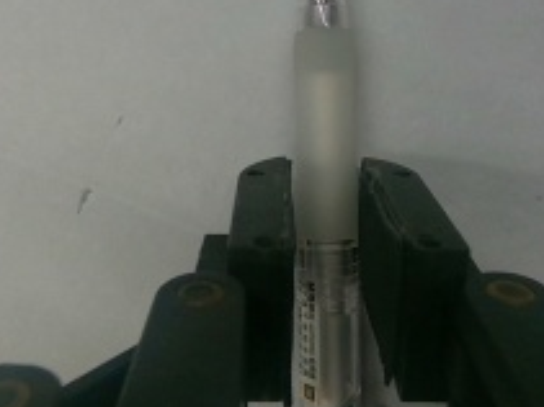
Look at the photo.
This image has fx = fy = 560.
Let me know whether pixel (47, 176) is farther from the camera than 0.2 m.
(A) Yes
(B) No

B

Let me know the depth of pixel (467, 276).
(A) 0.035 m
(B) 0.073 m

B

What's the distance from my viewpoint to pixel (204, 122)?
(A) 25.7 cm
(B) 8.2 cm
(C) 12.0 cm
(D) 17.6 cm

C

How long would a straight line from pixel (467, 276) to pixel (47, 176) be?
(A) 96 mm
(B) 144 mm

A

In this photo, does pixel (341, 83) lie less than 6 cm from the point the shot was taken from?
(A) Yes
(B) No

B

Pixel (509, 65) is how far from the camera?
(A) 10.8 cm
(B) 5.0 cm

A

